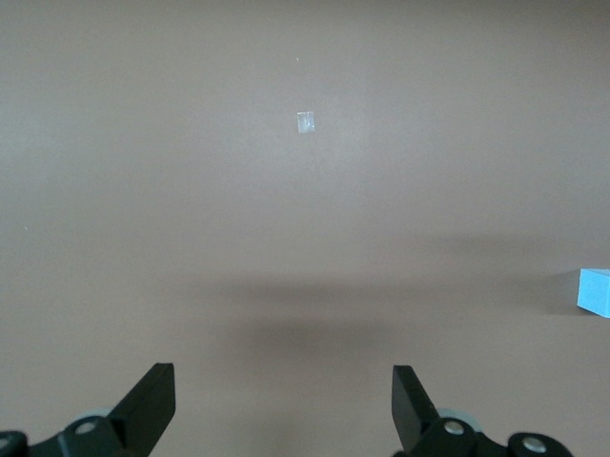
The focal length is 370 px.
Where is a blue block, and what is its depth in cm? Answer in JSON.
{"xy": [594, 289], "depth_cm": 54.6}
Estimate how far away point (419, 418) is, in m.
0.114
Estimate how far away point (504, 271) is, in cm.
57.1
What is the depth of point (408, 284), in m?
0.578
